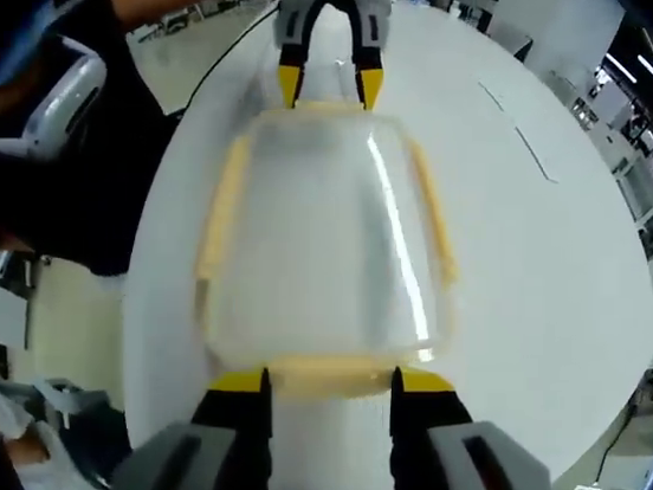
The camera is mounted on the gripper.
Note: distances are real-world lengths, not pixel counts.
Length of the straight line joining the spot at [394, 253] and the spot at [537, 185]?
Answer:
About 285 millimeters.
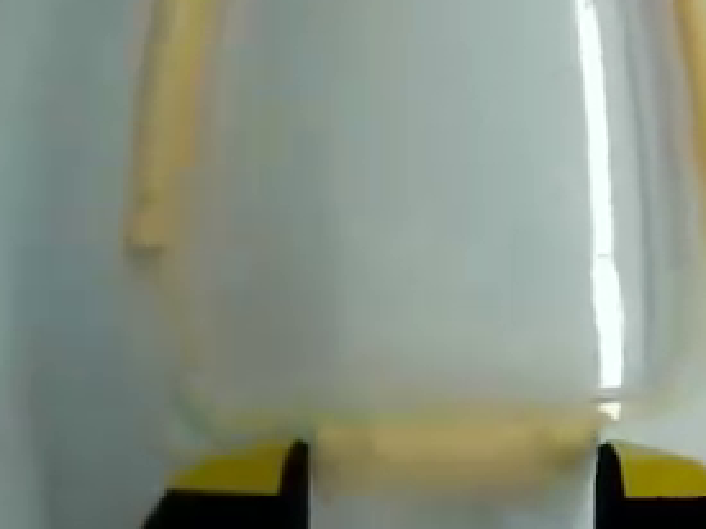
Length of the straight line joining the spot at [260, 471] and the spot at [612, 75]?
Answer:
About 125 millimeters.
